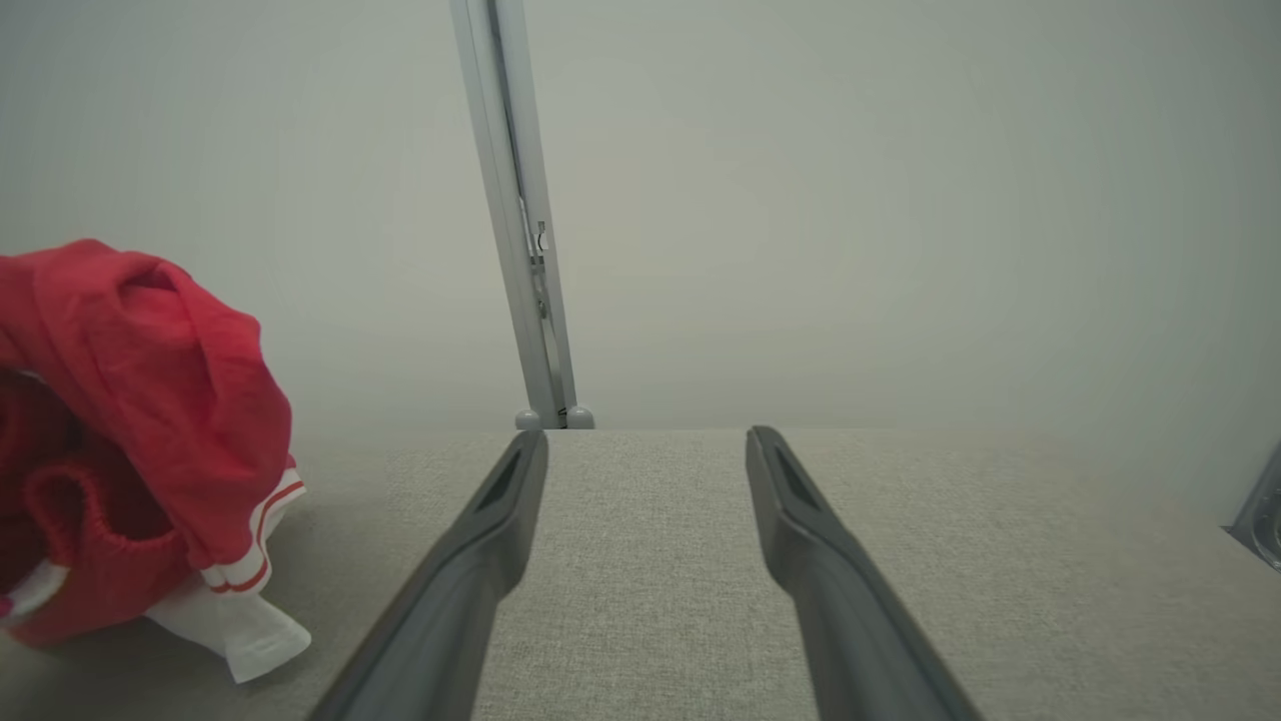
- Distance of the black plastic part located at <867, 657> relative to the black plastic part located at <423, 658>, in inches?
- 2.1 inches
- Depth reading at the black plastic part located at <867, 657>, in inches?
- 2.3 inches
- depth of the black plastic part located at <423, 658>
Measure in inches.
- 2.3 inches
